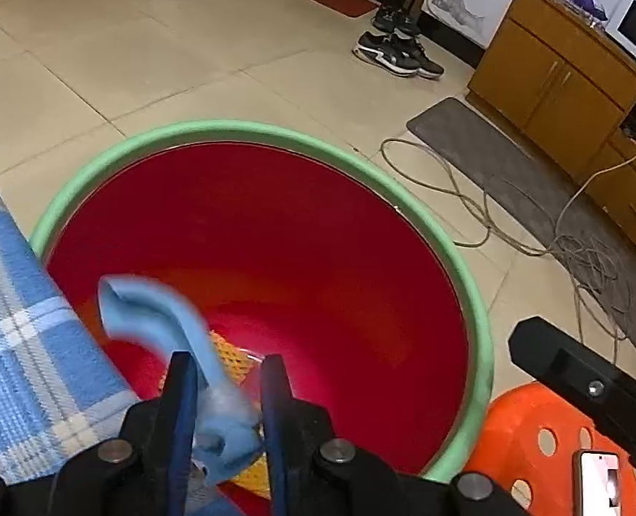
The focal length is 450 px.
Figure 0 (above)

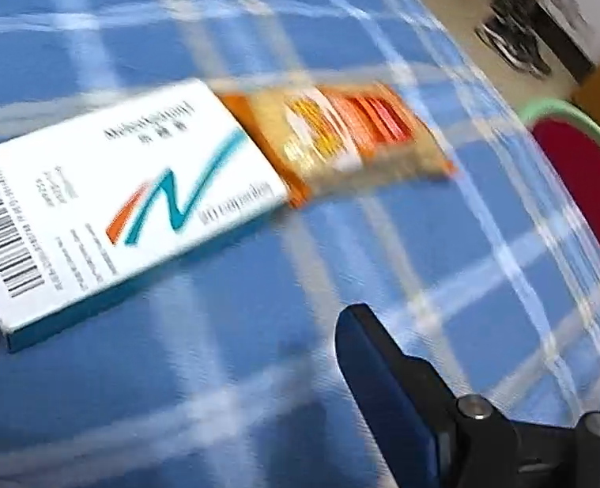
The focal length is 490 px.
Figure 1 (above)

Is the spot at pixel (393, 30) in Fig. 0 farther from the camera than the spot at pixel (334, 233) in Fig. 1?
yes
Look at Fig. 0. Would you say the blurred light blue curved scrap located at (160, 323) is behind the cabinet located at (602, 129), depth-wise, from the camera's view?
no
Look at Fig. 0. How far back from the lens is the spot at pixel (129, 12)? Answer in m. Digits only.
1.39
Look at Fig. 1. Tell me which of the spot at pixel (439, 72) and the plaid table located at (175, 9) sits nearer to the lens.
plaid table located at (175, 9)
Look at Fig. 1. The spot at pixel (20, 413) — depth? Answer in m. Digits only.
0.10
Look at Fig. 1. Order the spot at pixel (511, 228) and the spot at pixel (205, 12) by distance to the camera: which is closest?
spot at pixel (205, 12)
